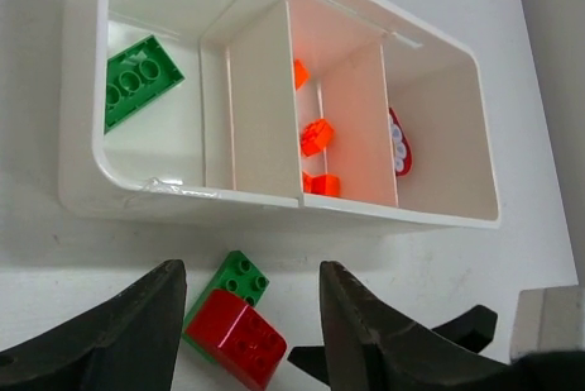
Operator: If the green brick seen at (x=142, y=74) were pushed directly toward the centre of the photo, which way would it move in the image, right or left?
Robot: right
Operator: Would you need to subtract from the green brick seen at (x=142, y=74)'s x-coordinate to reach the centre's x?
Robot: no
